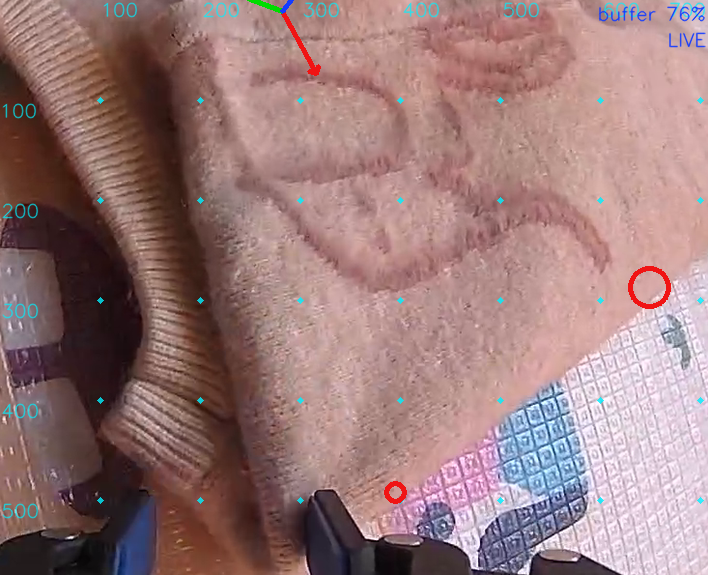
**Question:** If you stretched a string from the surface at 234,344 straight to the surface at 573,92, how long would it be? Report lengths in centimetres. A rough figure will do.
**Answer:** Approx. 18 cm.

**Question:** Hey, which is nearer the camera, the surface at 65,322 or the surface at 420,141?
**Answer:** The surface at 65,322.

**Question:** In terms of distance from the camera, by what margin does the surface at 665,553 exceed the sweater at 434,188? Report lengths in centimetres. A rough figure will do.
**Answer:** Approx. 5 cm.

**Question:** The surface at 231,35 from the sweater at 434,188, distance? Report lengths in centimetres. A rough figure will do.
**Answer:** Approx. 7 cm.

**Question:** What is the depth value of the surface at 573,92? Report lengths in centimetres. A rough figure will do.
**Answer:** Approx. 27 cm.

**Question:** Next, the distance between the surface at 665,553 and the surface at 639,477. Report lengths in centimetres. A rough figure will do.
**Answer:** Approx. 4 cm.

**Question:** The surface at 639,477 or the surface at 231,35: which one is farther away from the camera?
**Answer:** The surface at 639,477.

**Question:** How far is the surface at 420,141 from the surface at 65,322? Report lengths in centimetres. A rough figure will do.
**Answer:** Approx. 12 cm.

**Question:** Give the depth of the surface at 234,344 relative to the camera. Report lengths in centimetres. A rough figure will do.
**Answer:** Approx. 16 cm.

